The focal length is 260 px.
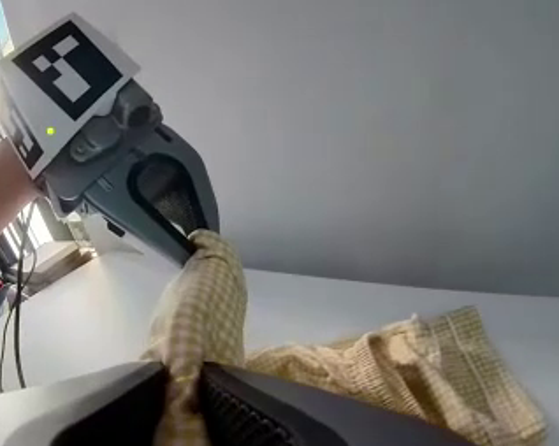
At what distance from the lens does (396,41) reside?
14.32 inches

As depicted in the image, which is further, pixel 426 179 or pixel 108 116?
pixel 426 179

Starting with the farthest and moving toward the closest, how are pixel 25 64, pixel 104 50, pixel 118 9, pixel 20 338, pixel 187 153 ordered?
pixel 118 9, pixel 20 338, pixel 187 153, pixel 104 50, pixel 25 64

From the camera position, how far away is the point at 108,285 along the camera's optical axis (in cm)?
54.7

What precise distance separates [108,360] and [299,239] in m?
0.40

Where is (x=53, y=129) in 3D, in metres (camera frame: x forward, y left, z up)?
(0.106, 0.118, 0.056)

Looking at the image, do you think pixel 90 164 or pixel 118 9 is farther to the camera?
pixel 118 9

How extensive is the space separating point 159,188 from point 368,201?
0.37 metres

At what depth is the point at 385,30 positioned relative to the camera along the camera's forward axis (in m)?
0.36

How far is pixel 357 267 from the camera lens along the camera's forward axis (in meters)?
0.52

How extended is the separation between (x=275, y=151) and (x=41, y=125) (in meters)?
0.41

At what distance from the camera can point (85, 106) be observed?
0.12 metres

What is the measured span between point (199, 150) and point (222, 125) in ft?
0.25

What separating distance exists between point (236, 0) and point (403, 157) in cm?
37.1

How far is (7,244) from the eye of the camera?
194.6cm

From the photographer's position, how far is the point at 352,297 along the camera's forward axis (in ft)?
1.34

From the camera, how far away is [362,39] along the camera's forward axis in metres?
0.37

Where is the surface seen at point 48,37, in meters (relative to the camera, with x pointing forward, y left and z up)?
(0.098, 0.122, 0.114)

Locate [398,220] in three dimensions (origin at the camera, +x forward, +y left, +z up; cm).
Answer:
(47.0, -20.4, 0.6)

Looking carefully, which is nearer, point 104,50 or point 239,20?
point 104,50

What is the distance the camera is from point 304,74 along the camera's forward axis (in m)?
0.41

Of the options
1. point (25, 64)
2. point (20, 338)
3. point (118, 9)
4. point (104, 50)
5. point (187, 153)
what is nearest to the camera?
point (25, 64)

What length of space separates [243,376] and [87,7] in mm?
788
